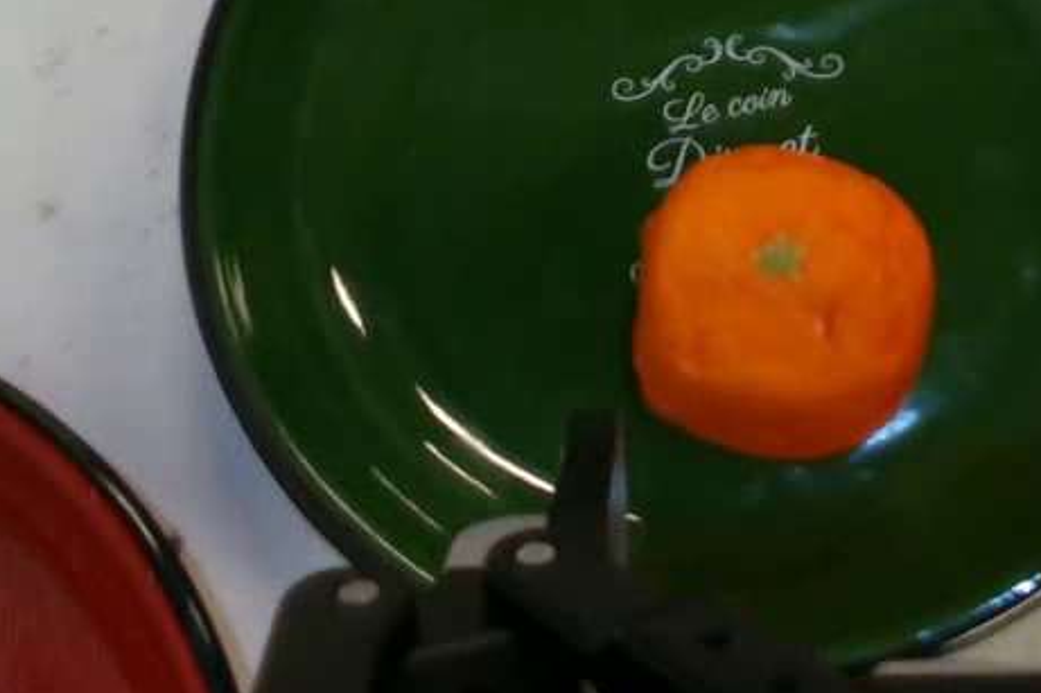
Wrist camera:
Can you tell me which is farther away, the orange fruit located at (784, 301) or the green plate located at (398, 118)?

It's the green plate.

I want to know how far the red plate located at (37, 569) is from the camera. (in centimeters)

The red plate located at (37, 569) sits about 27.8 cm away.

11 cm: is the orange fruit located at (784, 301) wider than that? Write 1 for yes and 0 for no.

0

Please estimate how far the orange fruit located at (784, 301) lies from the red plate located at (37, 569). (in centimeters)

Just about 16.1 cm.

